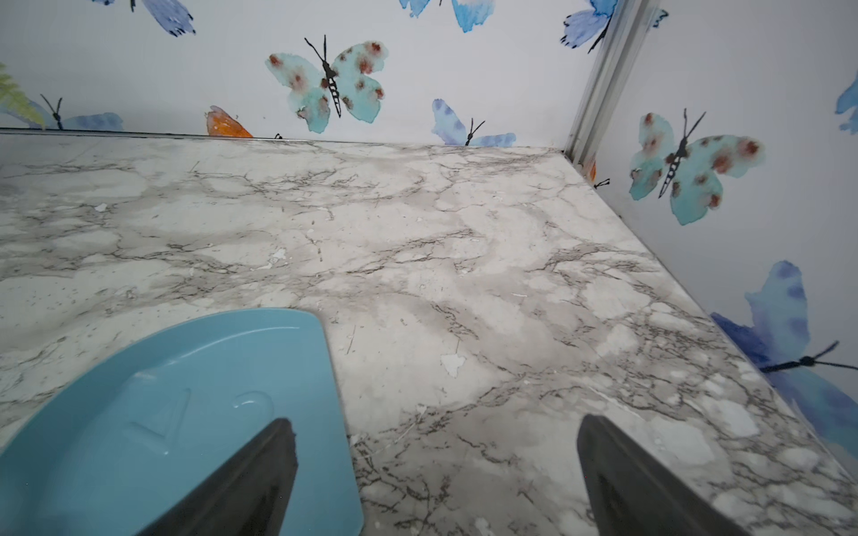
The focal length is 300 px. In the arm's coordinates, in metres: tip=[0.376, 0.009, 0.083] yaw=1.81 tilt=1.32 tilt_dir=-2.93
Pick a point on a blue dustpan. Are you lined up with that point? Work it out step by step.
Blue dustpan: pixel (138, 430)
Spot straight below the gripper: (418, 506)
Gap right in the picture: about -0.144 m
Gap up in the picture: about 0.025 m
Picture right, in the arm's axes = (cos(yaw), sin(yaw)) = (cos(1.81), sin(1.81)) = (-0.237, 0.972)
Picture up, in the arm's axes = (-sin(yaw), cos(yaw)) = (-0.972, -0.237)
Move = gap right * picture right + gap up * picture up = -0.144 * (-0.237, 0.972) + 0.025 * (-0.972, -0.237) = (0.010, -0.146) m
New position = tip + move = (0.376, 0.009) + (0.010, -0.146) = (0.386, -0.137) m
Distance to move = sqrt(0.010^2 + (-0.146)^2) = 0.146 m
Lined up (within 0.02 m)? 0.146 >= 0.02, so no
